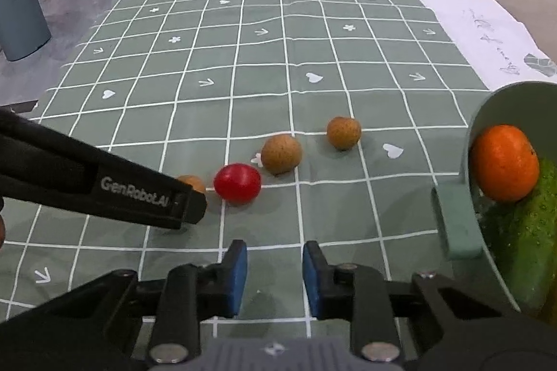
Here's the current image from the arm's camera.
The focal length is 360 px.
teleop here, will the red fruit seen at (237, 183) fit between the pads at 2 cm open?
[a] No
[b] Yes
[a] No
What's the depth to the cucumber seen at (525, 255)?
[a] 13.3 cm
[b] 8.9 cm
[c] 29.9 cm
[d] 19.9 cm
[a] 13.3 cm
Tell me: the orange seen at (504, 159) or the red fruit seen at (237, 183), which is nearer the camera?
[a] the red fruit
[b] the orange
[b] the orange
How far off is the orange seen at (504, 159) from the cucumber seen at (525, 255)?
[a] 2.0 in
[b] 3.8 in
[a] 2.0 in
